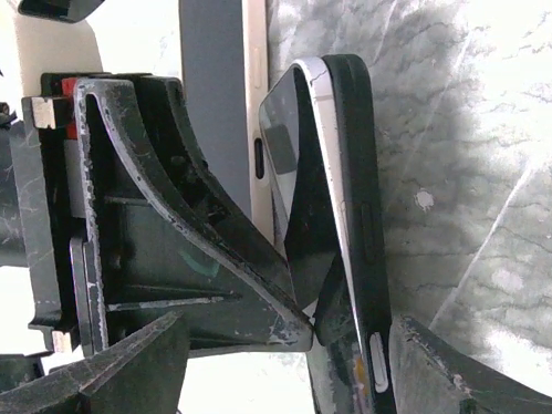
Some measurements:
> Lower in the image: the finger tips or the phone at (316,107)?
The finger tips.
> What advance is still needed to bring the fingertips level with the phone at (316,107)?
4.9 centimeters forward.
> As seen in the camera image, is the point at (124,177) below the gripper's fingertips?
No.
